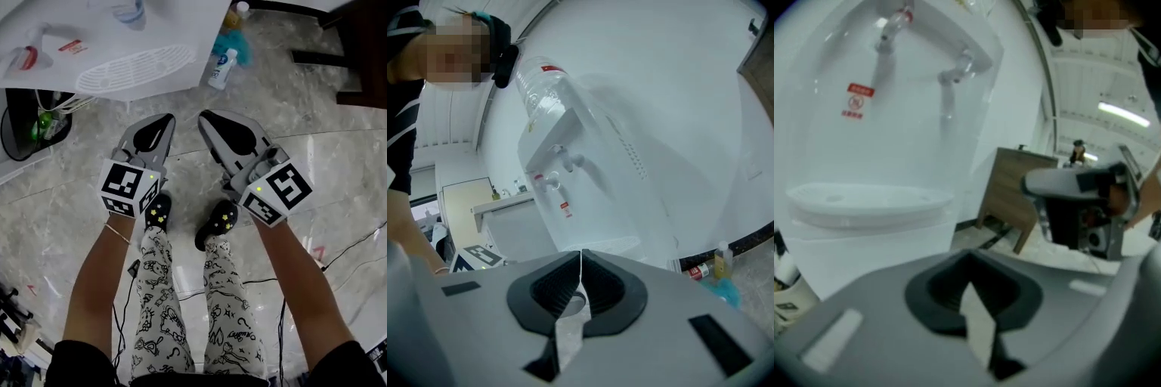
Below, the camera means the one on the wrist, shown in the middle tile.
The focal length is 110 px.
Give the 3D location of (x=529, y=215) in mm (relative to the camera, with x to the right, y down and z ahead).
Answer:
(-384, 168, 810)

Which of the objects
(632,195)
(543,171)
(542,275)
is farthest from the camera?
(543,171)

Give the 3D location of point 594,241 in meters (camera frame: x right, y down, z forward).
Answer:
(0.037, 0.127, 0.287)

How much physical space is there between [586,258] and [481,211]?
29.83 inches

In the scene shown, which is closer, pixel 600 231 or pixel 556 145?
pixel 556 145

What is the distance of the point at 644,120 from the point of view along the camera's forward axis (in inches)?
15.67

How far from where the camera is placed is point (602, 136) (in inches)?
7.32

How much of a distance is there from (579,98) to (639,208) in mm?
241

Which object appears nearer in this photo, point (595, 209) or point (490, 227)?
point (595, 209)

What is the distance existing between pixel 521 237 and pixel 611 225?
2.294 feet

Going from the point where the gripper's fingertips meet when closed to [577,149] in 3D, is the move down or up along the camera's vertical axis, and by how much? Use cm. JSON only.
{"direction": "up", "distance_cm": 15.7}

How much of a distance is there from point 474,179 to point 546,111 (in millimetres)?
2427

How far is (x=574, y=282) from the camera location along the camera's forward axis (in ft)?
0.306

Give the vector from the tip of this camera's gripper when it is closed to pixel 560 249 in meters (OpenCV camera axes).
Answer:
(-0.061, 0.136, 0.250)

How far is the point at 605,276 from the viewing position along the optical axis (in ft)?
0.222

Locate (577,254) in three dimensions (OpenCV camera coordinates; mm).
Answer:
(-2, 55, 96)

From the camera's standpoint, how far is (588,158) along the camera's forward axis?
24.8 centimetres

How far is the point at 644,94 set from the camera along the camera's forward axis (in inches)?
14.14

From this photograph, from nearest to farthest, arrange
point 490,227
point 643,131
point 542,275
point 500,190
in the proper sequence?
point 542,275 → point 643,131 → point 490,227 → point 500,190

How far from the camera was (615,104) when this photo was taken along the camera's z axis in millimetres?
444

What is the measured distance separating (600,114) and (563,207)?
0.844 feet

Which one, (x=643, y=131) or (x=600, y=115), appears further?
(x=643, y=131)

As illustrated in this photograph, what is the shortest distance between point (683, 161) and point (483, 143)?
2935 millimetres

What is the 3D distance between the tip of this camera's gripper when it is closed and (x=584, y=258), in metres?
0.018

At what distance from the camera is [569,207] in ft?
1.044

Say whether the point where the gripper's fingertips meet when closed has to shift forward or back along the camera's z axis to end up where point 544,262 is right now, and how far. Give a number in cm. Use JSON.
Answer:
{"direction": "back", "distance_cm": 2.9}

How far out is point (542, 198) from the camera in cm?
36.0
